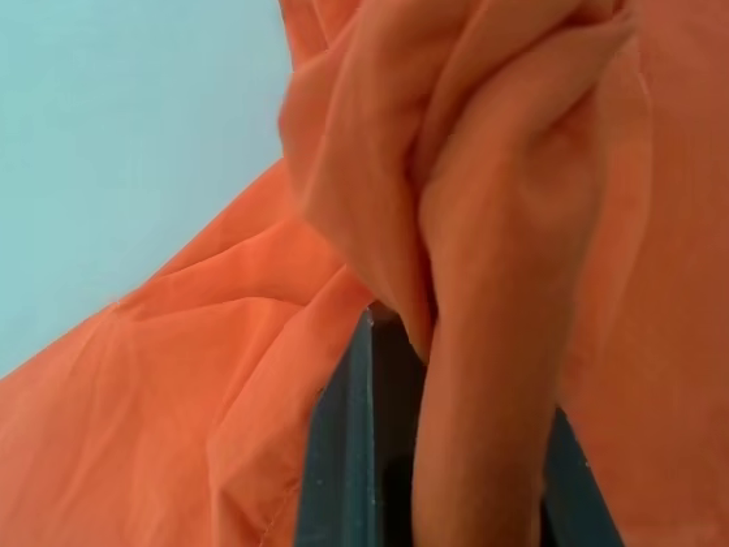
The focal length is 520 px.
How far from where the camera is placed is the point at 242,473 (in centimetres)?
9.1

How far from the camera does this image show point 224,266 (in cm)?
12.5

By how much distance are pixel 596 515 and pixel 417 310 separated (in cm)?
3.3

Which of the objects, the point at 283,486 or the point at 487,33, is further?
the point at 283,486

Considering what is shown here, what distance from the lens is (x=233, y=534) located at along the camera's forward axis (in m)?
0.09

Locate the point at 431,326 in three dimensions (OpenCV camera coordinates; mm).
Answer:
(9, 7, 68)

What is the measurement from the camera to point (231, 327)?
12.1 cm

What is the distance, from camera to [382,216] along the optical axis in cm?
6.6

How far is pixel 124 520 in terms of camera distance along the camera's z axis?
113mm

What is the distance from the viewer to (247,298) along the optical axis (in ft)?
0.40

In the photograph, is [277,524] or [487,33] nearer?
[487,33]

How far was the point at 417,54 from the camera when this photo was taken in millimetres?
61

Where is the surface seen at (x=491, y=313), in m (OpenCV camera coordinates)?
(0.015, 0.005, 0.061)

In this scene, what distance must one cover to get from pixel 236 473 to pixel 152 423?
0.126ft

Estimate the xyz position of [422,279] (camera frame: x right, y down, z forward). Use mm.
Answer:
(8, 1, 68)

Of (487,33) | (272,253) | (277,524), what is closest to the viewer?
(487,33)

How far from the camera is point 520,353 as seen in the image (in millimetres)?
62

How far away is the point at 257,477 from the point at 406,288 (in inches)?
1.85

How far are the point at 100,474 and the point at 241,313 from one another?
50mm

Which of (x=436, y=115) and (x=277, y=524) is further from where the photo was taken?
(x=277, y=524)

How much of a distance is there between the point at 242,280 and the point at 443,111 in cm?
7.5

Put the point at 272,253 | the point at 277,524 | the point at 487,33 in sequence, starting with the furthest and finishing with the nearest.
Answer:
the point at 272,253
the point at 277,524
the point at 487,33

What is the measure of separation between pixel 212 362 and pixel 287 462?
4.0 cm
